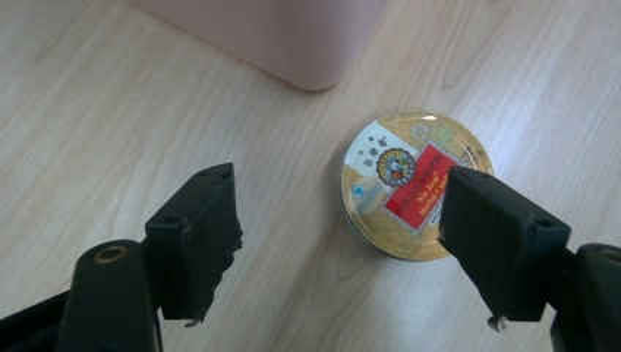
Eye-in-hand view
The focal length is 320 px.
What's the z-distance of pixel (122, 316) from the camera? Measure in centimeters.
5.1cm.
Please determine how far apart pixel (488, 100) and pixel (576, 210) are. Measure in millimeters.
71mm.
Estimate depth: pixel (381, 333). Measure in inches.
6.2in.
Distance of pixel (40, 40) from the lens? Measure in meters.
0.198m.
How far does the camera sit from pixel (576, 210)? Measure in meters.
0.159m.
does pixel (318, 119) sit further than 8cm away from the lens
Yes.
